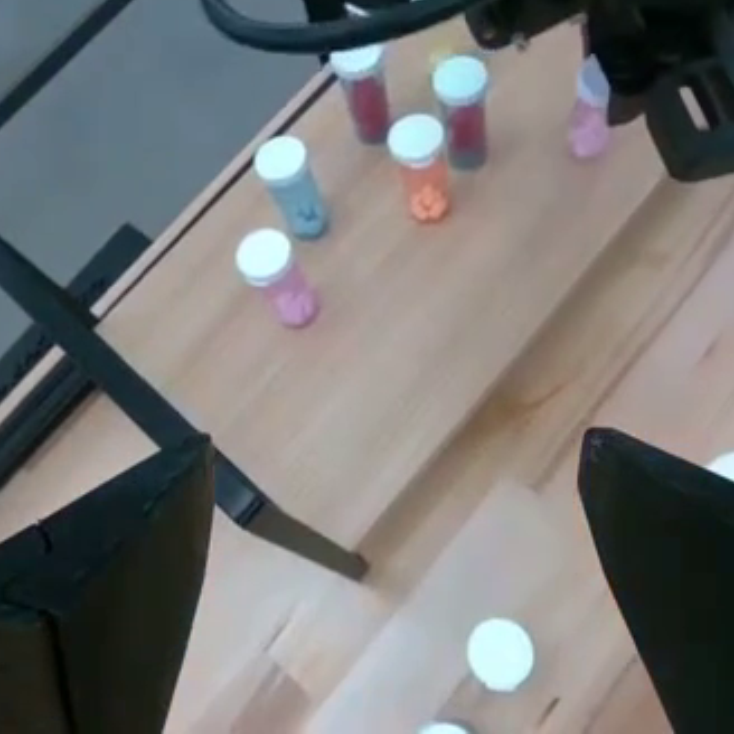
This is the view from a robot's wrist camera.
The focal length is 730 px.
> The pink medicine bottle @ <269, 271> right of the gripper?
no
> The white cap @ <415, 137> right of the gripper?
yes
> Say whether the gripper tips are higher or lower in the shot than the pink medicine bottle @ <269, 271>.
lower
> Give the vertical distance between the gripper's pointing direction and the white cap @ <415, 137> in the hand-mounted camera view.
up: 0.028 m
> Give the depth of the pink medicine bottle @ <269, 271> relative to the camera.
0.335 m
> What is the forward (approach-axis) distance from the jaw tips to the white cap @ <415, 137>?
0.261 m
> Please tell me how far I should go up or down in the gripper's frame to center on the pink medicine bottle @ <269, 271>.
down: 0.030 m
